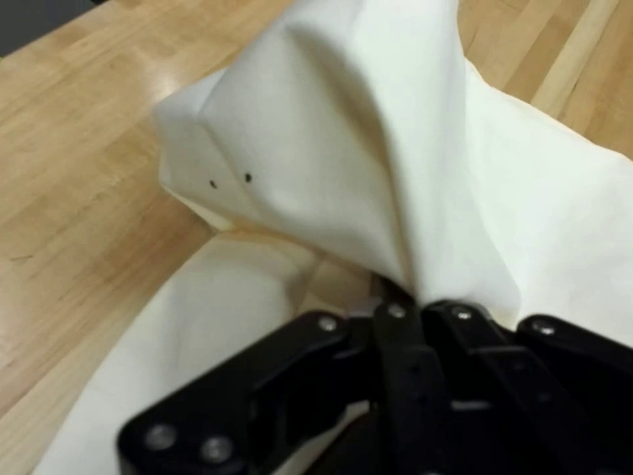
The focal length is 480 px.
How far is the spot at (x=52, y=74) from where the picture was taken? Answer in inches. about 13.0 inches
What's the z-distance of the cloth at (x=315, y=152) from the camera? Answer in inches. about 6.1 inches
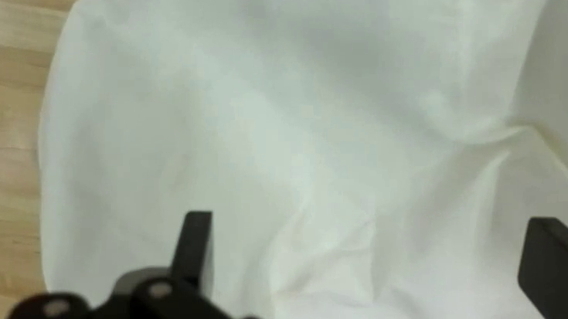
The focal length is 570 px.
How far is the wrinkled cloth at (x=328, y=88) from where the picture was taken? Answer in inches. about 10.6 inches
What's the z-distance of the spot at (x=171, y=86) from the camera? Answer in inches. about 10.9 inches
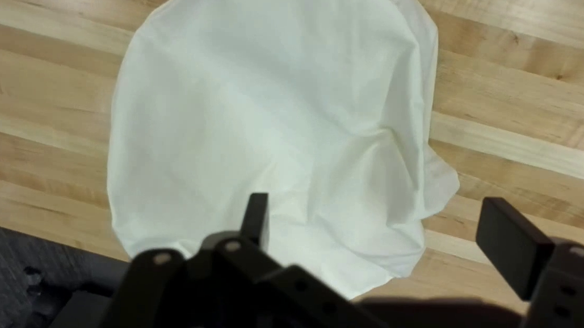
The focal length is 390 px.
How far is the spot at (x=485, y=39) from where the picture was taken? Answer in inches. about 11.5 inches
What's the z-distance of the crumpled cream cloth at (x=283, y=119) from the camera? Answer in inches. about 12.9 inches
